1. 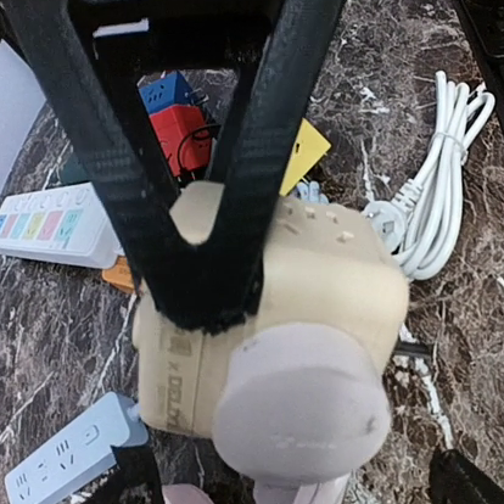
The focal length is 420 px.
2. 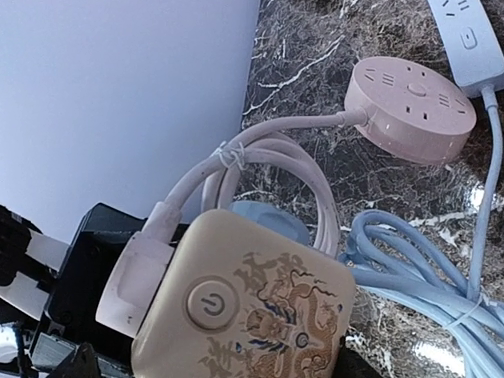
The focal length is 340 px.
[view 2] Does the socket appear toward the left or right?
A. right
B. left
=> A.
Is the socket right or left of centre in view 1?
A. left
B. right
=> A.
